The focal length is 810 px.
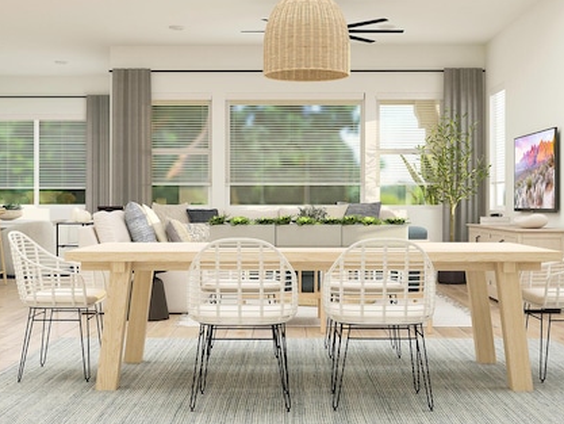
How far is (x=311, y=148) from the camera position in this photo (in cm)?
1042

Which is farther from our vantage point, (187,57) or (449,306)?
(187,57)

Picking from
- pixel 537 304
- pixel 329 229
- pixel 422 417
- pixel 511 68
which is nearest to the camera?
pixel 422 417

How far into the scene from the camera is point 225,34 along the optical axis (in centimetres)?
954

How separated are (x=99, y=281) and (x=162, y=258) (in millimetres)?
1516

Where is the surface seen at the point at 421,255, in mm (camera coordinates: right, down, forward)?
(626, 194, 3660)

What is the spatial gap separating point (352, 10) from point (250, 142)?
8.60ft

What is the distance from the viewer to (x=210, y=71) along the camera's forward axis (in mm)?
10273

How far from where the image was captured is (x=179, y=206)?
30.1 ft

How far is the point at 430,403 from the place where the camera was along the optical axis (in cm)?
369

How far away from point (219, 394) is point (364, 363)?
1.08 m

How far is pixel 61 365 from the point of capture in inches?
186

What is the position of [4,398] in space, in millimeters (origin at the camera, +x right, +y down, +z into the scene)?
(-1324, 891, 3885)

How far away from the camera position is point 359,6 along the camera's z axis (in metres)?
8.18

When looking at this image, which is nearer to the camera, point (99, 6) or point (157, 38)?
point (99, 6)

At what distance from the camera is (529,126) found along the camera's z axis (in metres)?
8.20

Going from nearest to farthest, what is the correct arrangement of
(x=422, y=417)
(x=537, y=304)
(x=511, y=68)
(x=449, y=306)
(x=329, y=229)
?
(x=422, y=417) < (x=537, y=304) < (x=329, y=229) < (x=449, y=306) < (x=511, y=68)

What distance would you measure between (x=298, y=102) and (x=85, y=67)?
335cm

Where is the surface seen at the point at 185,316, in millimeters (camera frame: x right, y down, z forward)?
(-810, 878, 6865)

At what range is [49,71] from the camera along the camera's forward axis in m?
12.0

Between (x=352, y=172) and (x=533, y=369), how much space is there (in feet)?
19.6

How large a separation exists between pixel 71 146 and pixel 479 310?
893 cm

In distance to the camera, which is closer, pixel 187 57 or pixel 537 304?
pixel 537 304
